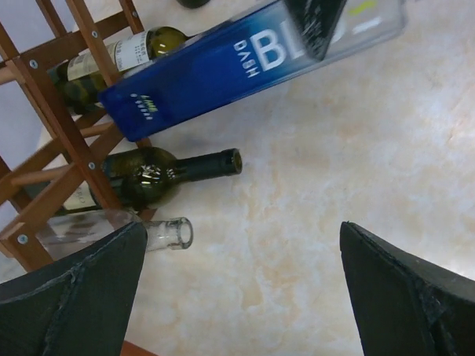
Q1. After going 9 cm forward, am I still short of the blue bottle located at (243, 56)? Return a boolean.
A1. true

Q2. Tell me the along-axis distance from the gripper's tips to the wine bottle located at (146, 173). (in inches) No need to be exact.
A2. 7 in

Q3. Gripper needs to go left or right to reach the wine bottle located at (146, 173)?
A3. left

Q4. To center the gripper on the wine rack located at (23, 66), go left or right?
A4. left

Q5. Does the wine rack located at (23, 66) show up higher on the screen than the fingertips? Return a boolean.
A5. true

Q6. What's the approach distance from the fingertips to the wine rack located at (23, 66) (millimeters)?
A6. 186 mm

